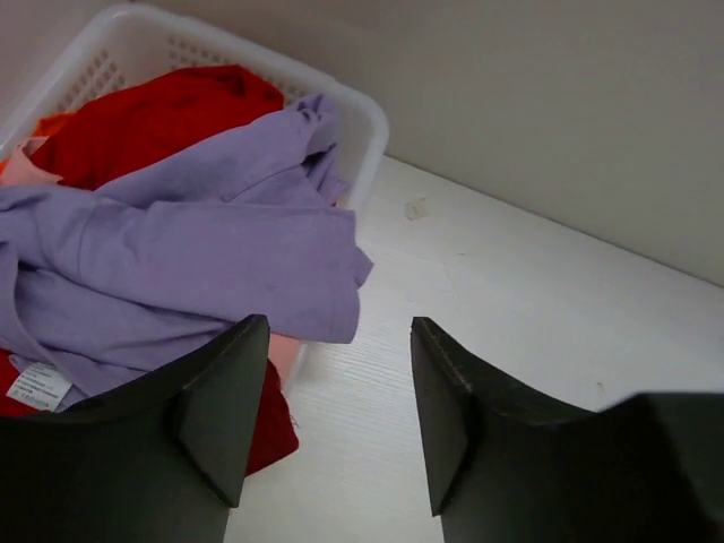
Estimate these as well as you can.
Best lateral move for the gripper to clear the cloth @ column 125, row 276: right.
To be horizontally centred in the photo, the white basket @ column 131, row 44 would need to move right.
The way the white basket @ column 131, row 44 must go, vertically in the frame, to land at the cloth @ column 125, row 276 is down.
